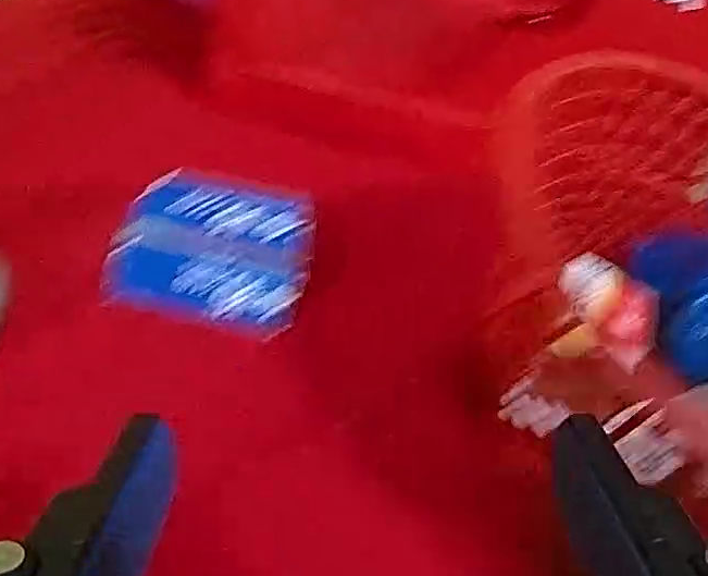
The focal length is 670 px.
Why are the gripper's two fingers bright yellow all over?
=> They aren't yellow; the gripper's fingers are mostly black.
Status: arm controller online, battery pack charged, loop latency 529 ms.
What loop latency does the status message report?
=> The status message reports a loop latency of 529 ms.
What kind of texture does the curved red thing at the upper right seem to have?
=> It has a bumpy, woven-looking or grid-like texture.
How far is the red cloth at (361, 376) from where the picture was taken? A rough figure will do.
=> 335 mm
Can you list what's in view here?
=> Red cloth, blue-and-white packet, red basket-like object, colourful items, gripper fingers
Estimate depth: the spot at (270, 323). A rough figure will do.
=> 344 mm
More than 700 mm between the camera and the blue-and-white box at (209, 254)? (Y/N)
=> N
